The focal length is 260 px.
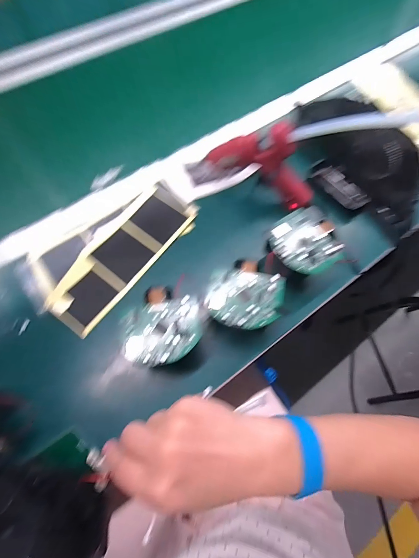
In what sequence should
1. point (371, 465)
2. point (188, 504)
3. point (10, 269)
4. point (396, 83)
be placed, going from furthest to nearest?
point (396, 83)
point (10, 269)
point (371, 465)
point (188, 504)

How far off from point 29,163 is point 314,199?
0.78 m

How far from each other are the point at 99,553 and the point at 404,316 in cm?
131.9

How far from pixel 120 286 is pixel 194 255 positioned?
12.7 cm

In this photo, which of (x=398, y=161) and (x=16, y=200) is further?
(x=16, y=200)

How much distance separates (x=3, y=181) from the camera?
647mm

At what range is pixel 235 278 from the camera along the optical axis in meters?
0.34

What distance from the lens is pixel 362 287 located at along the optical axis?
855mm

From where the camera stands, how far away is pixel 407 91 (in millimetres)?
586

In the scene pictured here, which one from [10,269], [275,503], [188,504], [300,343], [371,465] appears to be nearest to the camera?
[188,504]

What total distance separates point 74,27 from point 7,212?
1.33 metres

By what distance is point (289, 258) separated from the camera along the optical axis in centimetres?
35.3

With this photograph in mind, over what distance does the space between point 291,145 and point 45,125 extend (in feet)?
2.03

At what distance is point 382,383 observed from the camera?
3.317 feet

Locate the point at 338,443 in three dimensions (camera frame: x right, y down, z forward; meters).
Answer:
(0.096, 0.122, 0.195)

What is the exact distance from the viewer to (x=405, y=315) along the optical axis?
3.697ft

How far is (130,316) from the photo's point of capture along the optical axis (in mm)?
320

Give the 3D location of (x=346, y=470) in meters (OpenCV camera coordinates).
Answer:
(0.098, 0.138, 0.188)

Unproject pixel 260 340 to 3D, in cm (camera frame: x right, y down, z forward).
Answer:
(7.3, 8.8, 38.0)

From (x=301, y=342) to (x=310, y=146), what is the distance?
0.69 meters

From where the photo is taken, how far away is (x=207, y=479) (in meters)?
0.16

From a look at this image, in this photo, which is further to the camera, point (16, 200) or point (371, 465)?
point (16, 200)
